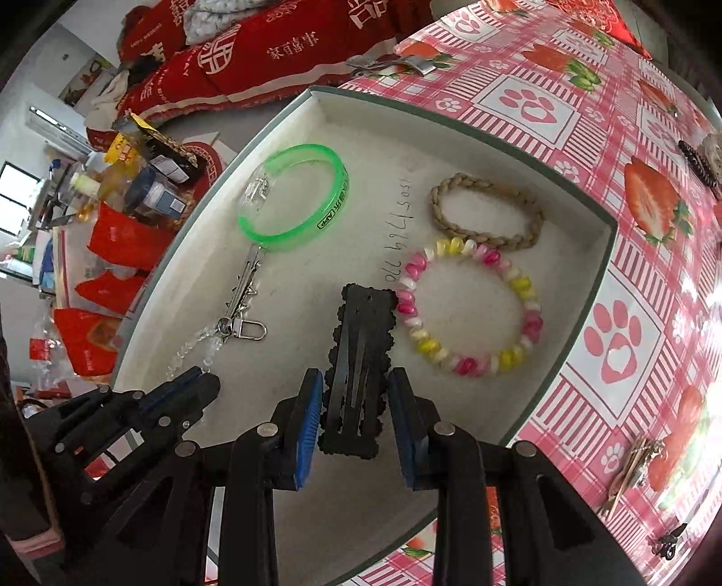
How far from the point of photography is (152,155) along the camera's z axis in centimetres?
39.9

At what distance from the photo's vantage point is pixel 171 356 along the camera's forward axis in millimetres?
176

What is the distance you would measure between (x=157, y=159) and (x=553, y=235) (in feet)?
2.155

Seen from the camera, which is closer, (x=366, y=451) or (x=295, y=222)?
(x=366, y=451)

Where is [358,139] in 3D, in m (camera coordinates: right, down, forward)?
(0.003, -0.113, 0.161)

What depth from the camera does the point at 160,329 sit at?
0.586ft

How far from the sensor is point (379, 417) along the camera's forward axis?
12.6 centimetres

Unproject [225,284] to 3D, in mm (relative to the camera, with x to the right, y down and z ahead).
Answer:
(-85, -16, 170)

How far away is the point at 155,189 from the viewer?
400mm

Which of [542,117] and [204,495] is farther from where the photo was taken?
[542,117]

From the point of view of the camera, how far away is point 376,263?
0.141 meters

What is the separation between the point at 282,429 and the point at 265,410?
0.238ft

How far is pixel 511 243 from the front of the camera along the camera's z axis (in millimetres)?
120

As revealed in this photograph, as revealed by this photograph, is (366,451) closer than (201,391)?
Yes

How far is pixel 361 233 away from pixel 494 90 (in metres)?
0.170

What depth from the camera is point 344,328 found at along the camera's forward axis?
0.131 m

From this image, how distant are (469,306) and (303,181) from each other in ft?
0.422

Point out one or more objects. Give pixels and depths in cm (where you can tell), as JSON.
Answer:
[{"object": "black hair clip", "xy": [357, 361], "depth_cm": 12.8}, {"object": "pink strawberry-print tabletop", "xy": [632, 135]}, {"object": "braided tan band", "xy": [488, 212]}]
